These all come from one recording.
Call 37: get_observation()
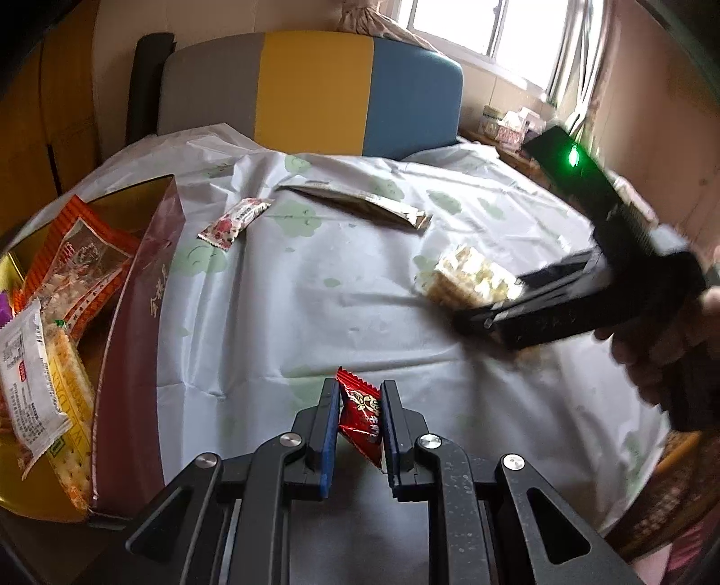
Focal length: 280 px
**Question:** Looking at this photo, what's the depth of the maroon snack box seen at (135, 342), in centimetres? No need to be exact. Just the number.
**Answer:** 10

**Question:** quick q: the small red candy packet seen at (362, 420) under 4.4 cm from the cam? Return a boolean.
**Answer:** false

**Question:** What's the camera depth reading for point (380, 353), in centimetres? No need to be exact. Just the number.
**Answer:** 16

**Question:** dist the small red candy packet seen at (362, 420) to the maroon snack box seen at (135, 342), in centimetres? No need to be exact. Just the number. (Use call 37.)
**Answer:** 11

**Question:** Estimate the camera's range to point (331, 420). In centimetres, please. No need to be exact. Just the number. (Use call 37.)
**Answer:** 9

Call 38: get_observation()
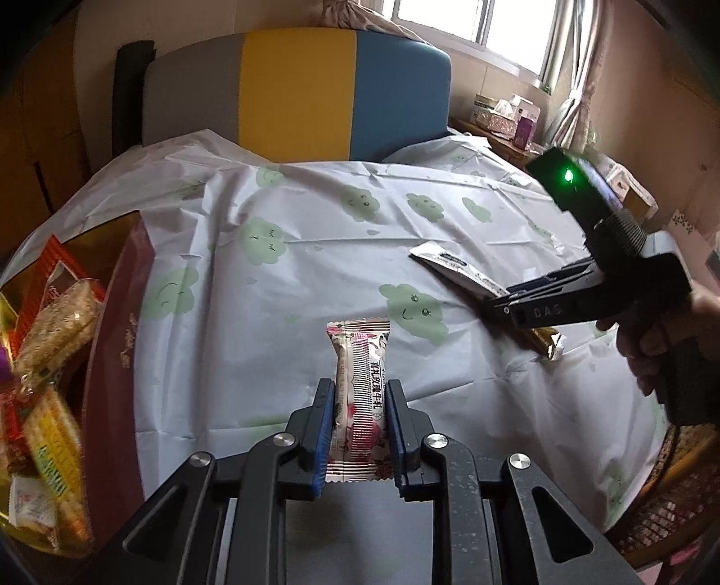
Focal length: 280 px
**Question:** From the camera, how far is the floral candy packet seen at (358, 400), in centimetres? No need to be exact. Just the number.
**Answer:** 11

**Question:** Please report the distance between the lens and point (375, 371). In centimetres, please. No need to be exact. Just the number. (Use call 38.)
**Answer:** 12

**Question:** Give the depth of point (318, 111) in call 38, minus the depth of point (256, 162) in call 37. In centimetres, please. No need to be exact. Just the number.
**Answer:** 40

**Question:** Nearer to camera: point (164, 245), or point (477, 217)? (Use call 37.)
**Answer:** point (164, 245)

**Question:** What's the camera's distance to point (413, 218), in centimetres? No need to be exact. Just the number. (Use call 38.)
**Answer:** 31

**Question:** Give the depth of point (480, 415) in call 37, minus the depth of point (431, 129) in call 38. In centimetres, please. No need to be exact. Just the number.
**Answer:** -68

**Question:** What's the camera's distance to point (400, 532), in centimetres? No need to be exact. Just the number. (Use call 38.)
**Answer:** 11

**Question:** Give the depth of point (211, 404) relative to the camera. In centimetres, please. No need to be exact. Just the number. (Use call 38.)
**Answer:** 14

